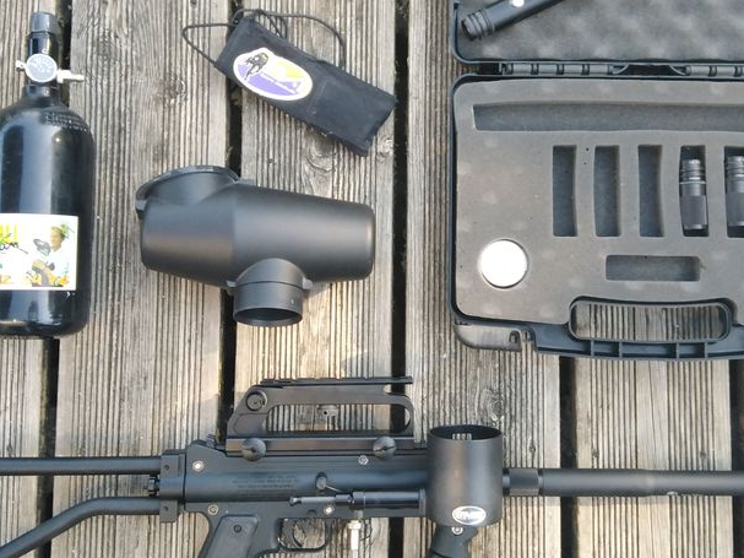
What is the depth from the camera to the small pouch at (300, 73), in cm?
83.3
